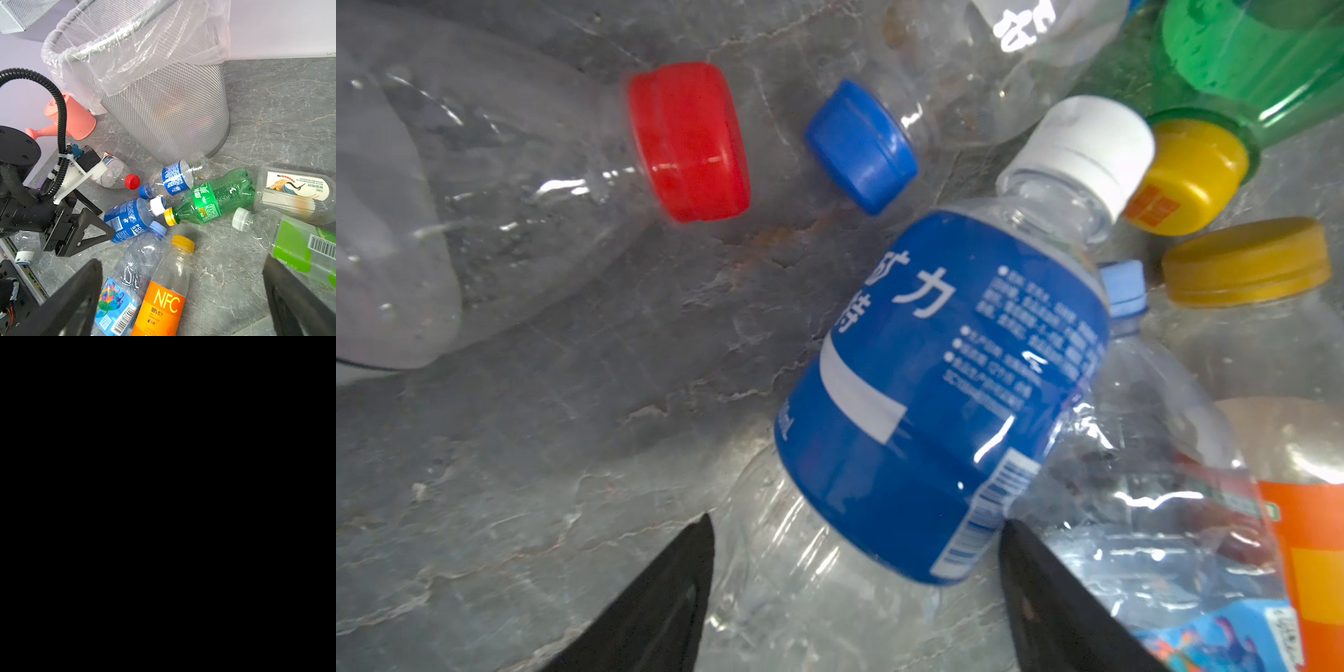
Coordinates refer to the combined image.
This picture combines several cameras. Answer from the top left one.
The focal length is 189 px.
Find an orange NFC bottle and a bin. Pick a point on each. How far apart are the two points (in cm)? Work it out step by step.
Orange NFC bottle: pixel (166, 302), depth ≈ 25.6 cm
Bin: pixel (166, 116), depth ≈ 30.4 cm
Difference in the image plane ≈ 24.8 cm
Depth difference = 30.4 − 25.6 = 4.8 cm
Straight-line distance = √(difference in the image plane² + depth difference²) = √(24.8² + 4.8²) = 25.3 cm
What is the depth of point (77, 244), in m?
0.289
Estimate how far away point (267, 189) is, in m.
0.276
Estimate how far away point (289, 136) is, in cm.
37.4
